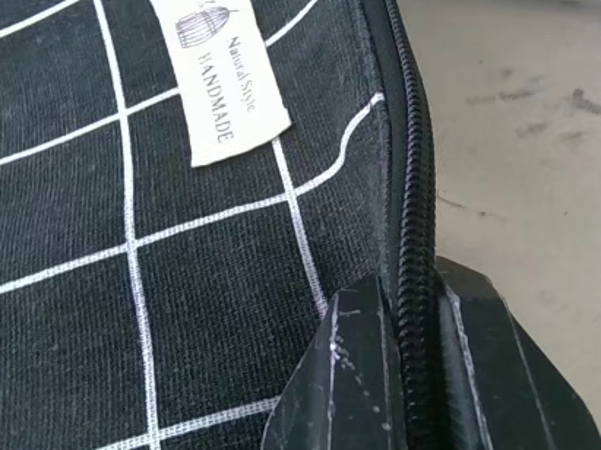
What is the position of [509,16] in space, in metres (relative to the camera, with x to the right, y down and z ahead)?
(0.048, -0.048, 0.131)

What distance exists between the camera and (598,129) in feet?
0.38

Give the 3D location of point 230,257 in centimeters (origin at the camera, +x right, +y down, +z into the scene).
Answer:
(-1.3, 0.6, 11.2)

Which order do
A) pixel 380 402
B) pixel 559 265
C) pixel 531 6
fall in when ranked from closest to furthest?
1. pixel 380 402
2. pixel 559 265
3. pixel 531 6

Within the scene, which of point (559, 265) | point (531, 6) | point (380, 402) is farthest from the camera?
point (531, 6)

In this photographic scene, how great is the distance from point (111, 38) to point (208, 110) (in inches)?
1.58

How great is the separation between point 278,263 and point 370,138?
0.096 feet

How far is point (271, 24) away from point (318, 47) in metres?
0.02

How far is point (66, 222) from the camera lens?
0.13m

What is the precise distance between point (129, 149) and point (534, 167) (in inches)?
3.49

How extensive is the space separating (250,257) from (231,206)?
1.3 cm

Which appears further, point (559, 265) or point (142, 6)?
point (142, 6)

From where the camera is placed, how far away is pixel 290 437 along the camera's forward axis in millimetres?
62

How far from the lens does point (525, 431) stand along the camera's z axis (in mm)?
57

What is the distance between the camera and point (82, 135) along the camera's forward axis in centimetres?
14.2

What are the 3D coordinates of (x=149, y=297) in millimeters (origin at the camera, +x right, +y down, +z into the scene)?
(-29, 14, 113)

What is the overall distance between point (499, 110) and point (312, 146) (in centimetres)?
4.1

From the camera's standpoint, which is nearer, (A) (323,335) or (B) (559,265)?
(A) (323,335)

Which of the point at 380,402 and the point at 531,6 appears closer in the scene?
the point at 380,402

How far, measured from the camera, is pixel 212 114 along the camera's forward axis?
0.13 metres

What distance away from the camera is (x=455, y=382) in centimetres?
6.5

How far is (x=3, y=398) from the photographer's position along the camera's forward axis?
0.358ft

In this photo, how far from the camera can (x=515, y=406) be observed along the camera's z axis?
0.06 m
